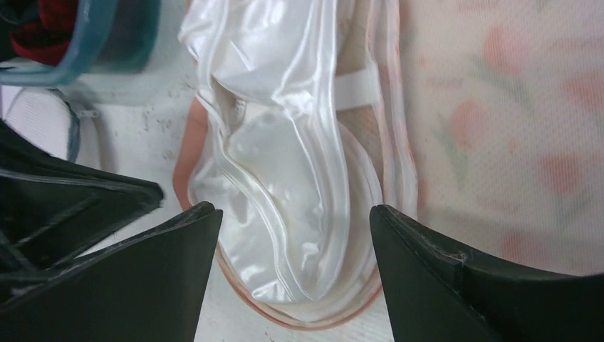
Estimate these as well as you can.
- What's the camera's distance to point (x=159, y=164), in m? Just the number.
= 0.338
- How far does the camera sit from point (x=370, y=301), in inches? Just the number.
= 8.8
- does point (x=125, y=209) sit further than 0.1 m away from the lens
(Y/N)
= Y
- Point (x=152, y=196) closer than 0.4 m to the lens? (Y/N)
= Y
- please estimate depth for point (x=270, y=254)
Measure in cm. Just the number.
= 22.5
